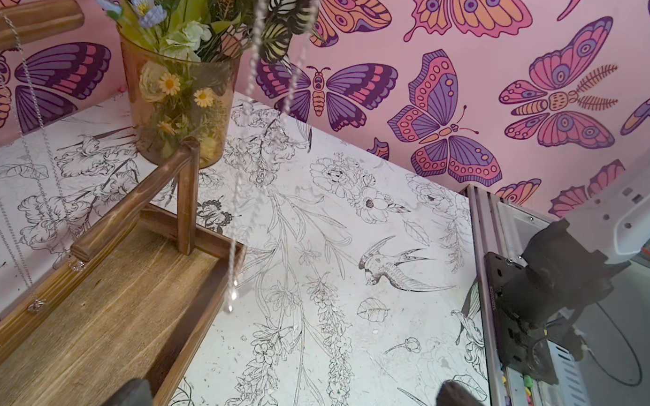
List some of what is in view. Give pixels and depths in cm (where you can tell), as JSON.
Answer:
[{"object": "thin silver necklace", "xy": [249, 85]}, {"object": "dark brown jewelry display stand", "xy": [55, 358], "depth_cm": 25.6}]

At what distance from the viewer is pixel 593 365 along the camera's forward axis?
1.524 feet

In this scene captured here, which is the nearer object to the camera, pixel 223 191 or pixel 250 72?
pixel 223 191

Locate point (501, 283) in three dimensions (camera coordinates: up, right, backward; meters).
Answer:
(-0.120, 0.274, -0.519)

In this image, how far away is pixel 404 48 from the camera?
2.098 ft

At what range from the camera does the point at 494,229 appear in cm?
64.4

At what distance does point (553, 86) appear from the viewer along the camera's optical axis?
61.2 centimetres

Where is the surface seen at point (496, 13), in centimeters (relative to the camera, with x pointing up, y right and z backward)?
(29.8, 28.4, -57.9)

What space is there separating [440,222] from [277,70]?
46.7 cm

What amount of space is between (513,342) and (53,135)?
0.716m

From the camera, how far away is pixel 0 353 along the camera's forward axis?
0.774ft

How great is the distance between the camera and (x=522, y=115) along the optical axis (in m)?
0.648

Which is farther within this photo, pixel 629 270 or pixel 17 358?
pixel 629 270

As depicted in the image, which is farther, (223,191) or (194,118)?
(223,191)

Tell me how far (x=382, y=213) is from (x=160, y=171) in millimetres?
398

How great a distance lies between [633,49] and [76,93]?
923 millimetres

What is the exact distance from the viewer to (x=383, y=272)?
0.472 meters

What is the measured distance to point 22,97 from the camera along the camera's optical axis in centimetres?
43.9
